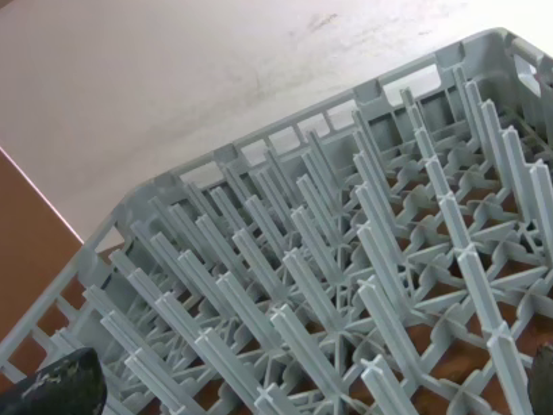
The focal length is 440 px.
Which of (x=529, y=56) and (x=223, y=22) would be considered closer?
(x=529, y=56)

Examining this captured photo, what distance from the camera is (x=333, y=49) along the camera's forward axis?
56.1 centimetres

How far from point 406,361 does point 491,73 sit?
0.345 m

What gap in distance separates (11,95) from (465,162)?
62.8cm

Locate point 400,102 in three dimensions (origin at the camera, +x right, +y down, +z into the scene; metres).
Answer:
(0.142, -0.120, 0.491)

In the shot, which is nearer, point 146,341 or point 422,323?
point 422,323

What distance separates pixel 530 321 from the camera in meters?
0.249

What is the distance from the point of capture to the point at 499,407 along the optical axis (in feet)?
0.717

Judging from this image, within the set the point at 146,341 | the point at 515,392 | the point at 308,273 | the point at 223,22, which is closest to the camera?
the point at 515,392

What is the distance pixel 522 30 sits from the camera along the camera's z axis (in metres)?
0.511

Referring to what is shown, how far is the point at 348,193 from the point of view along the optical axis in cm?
48.9

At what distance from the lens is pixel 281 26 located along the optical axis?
55.7 centimetres

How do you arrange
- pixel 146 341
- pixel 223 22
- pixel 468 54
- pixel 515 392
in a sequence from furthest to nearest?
1. pixel 223 22
2. pixel 468 54
3. pixel 146 341
4. pixel 515 392

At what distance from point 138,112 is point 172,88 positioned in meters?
0.066

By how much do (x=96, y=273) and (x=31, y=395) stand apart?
1.463 feet

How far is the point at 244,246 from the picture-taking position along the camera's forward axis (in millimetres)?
384

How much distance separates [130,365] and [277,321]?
0.356 feet

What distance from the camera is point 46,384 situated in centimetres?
8.0

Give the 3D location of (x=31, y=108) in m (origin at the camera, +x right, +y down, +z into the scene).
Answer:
(-0.353, -0.143, 0.674)

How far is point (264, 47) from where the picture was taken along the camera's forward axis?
0.575 m

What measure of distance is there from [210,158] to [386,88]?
23.4 cm

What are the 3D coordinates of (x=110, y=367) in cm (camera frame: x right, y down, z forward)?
(-15.1, 14.6, 41.3)

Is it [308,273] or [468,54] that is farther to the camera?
[468,54]
